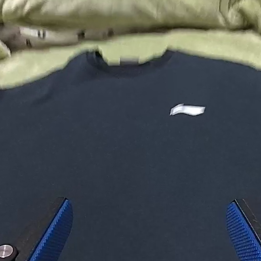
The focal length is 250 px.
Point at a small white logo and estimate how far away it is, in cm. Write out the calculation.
Location: (186, 110)
Opposite edges: (170, 109), (205, 110)
Apparent span = sqrt((205 - 170)^2 + (110 - 109)^2) = 35 px
Real span ≈ 4.8 cm
Depth = focal length * real span / apparent span = 250 * 4.8 / 35 = 34.3 cm
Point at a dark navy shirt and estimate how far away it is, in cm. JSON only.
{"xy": [145, 153], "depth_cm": 29.3}
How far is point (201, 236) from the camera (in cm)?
21.2
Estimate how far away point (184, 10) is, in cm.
49.4
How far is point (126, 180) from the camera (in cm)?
27.0
